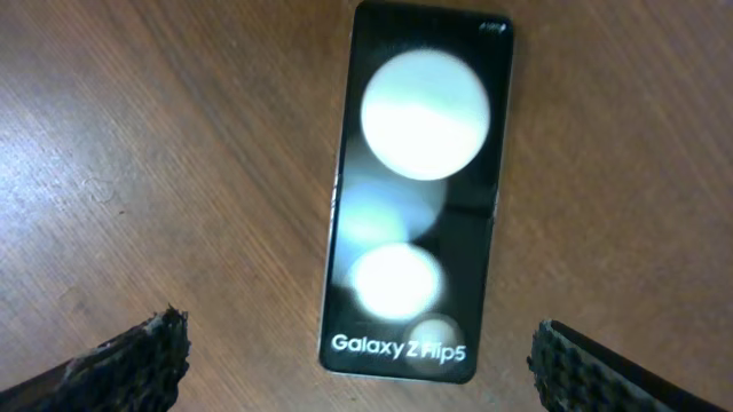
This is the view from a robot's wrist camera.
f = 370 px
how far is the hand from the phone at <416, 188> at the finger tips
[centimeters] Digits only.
8.3
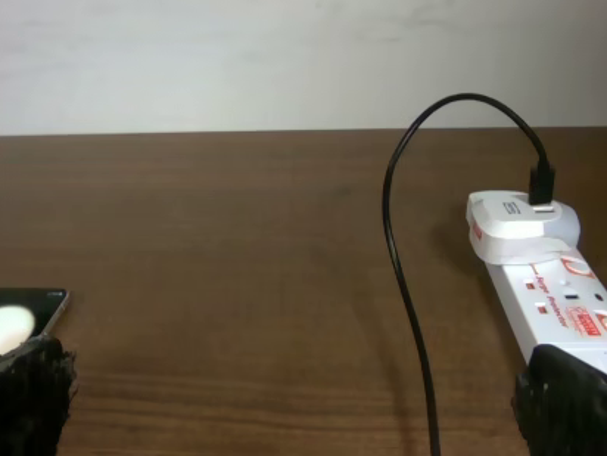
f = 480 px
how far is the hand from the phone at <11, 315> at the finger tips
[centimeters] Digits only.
32.8
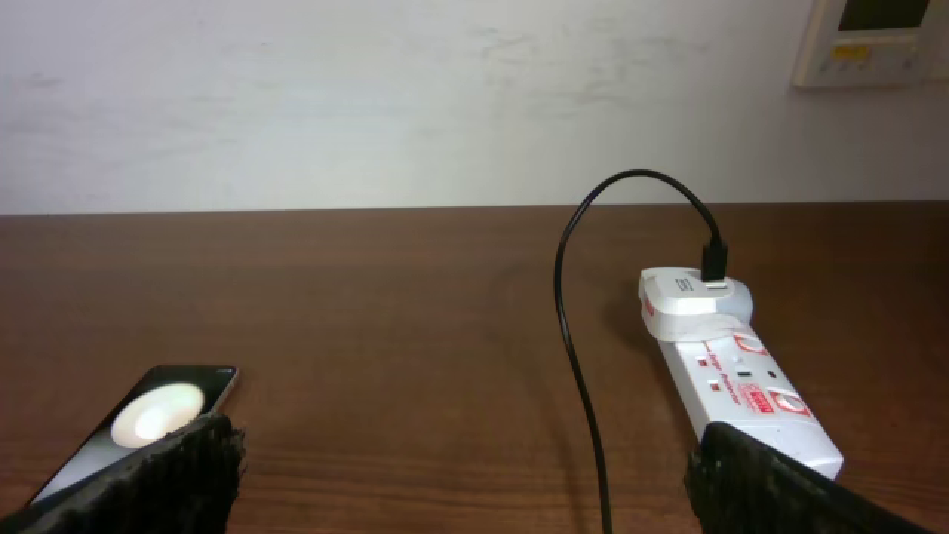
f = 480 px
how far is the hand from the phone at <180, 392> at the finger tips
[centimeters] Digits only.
32.8
